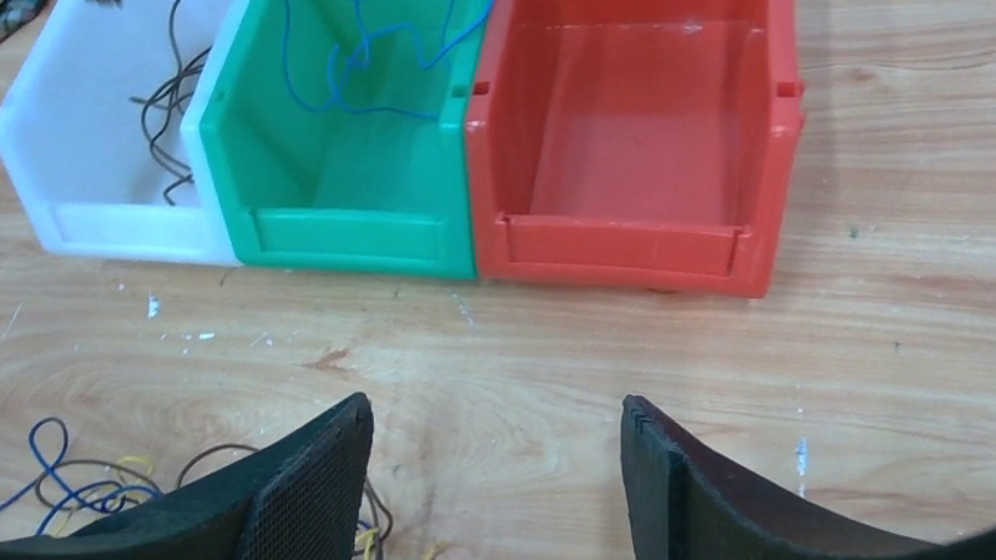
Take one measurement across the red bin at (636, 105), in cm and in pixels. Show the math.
Physical size ~ 12.0 cm
Edges: (466, 138), (797, 138)
Size in the image = 797 - 466 = 331 px
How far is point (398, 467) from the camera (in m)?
0.282
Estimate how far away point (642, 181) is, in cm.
30.9
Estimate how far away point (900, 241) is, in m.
0.275
